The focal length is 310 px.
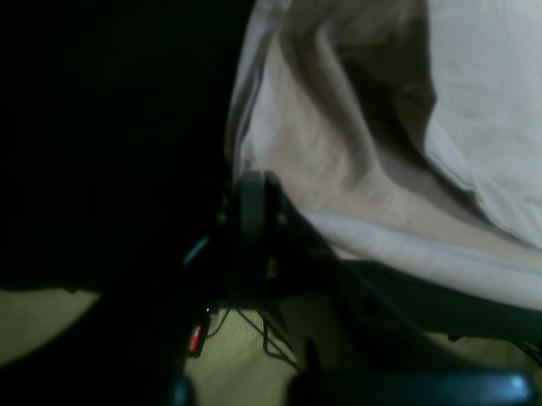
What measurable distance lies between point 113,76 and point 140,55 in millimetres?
12

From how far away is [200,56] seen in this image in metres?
0.116

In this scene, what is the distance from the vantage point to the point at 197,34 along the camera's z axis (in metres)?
0.115

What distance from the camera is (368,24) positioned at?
0.147 meters

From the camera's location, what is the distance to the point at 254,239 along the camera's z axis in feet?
0.313

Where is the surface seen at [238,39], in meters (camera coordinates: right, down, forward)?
(-0.013, -0.065, 0.121)

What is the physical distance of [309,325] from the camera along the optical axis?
75 mm

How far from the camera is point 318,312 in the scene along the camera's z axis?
0.230 ft

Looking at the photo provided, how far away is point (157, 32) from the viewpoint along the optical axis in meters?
0.108

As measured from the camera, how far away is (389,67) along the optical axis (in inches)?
5.99

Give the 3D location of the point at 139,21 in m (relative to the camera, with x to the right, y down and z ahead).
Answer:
(-0.047, -0.065, 0.105)

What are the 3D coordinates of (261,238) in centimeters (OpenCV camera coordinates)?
(-0.3, 1.1, 9.6)

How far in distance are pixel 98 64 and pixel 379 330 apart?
11.6cm

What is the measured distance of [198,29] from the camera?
114 millimetres
